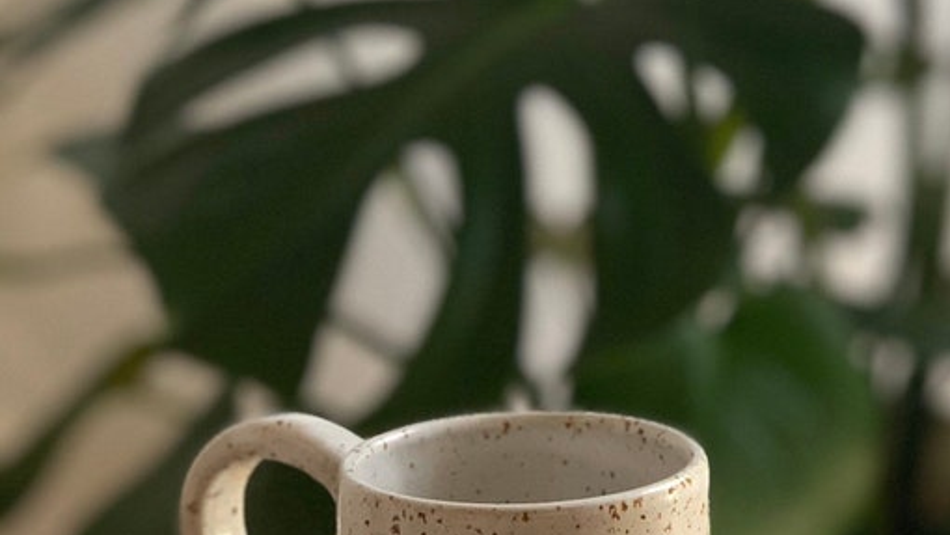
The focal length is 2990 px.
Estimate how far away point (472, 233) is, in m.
0.966
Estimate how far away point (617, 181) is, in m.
0.962
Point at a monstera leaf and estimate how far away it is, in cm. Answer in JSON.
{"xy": [457, 96], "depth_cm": 99.6}
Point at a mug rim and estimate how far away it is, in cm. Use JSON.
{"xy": [524, 424], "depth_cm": 67.7}
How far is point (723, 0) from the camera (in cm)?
101.7
